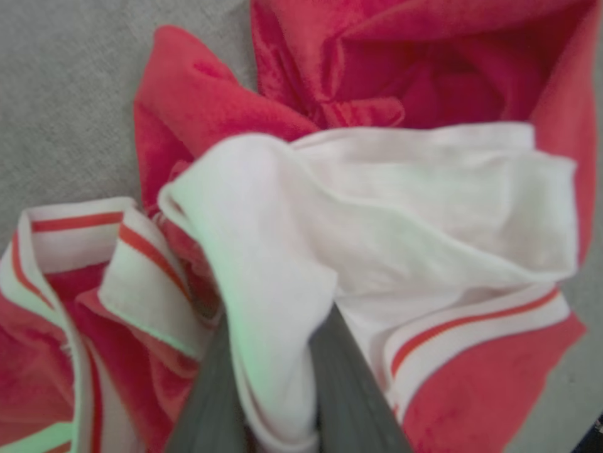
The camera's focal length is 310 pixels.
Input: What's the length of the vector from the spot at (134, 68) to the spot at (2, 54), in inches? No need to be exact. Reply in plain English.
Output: From the spot at (134, 68) to the spot at (2, 54) it is 2 inches.
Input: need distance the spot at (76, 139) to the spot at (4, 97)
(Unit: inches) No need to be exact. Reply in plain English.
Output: The vector from the spot at (76, 139) to the spot at (4, 97) has a length of 1 inch.
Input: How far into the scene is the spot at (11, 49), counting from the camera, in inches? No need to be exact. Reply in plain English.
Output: From the lens, the spot at (11, 49) is about 4 inches away.
